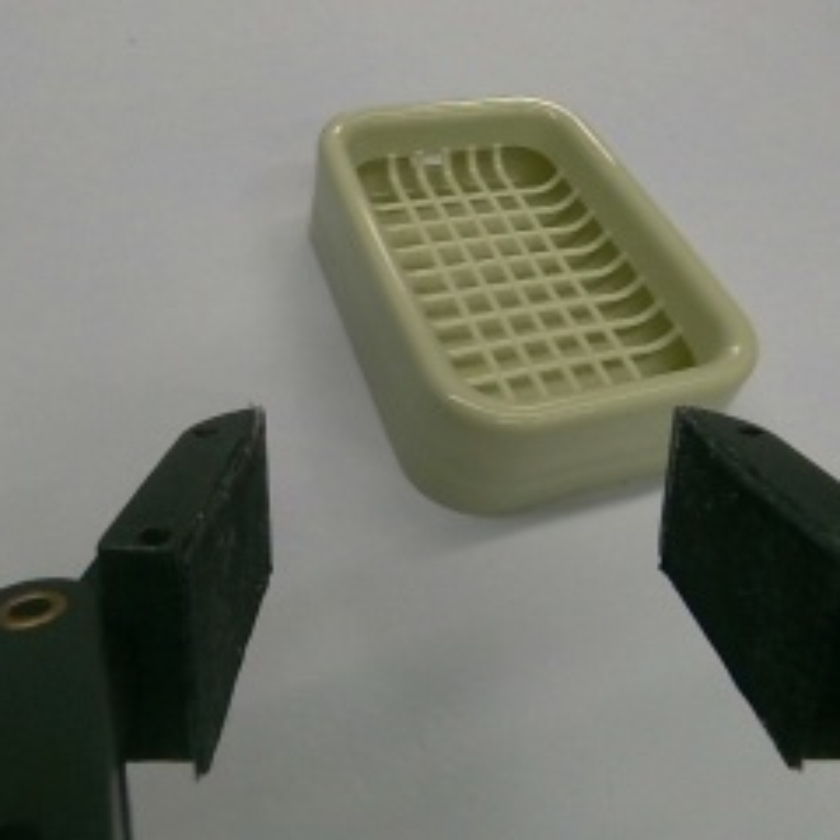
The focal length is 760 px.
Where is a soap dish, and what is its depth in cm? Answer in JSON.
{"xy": [533, 292], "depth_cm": 20.6}
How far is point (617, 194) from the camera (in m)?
0.211
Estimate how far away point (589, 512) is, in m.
0.180
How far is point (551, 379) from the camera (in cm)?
18.9
